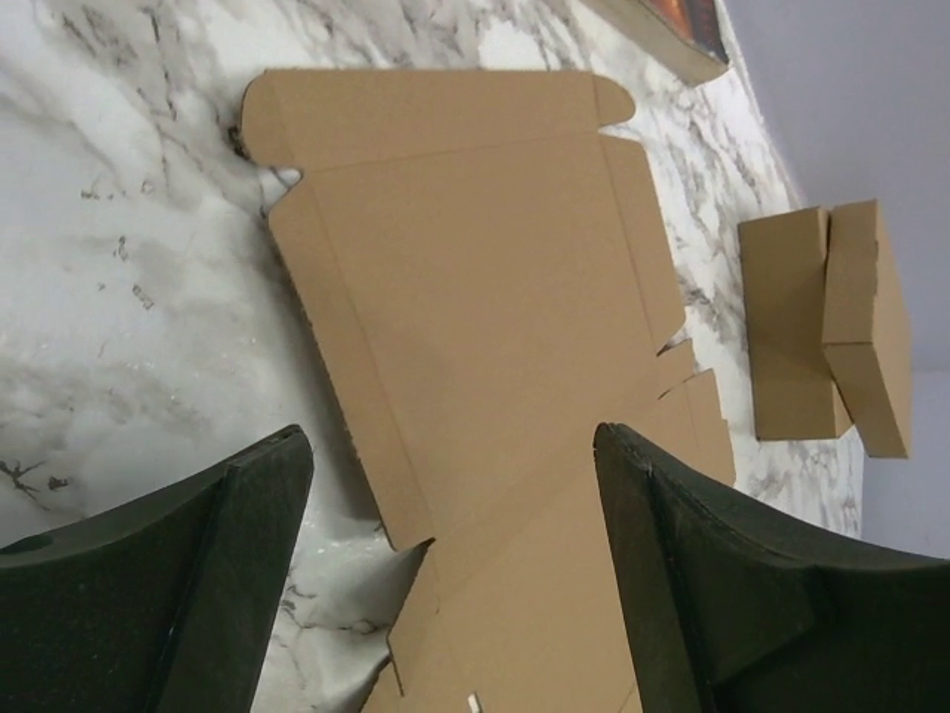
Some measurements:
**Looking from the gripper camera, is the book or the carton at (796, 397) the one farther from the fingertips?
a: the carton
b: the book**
a

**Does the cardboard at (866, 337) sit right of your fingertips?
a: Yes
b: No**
a

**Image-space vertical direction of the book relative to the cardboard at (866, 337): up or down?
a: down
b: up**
b

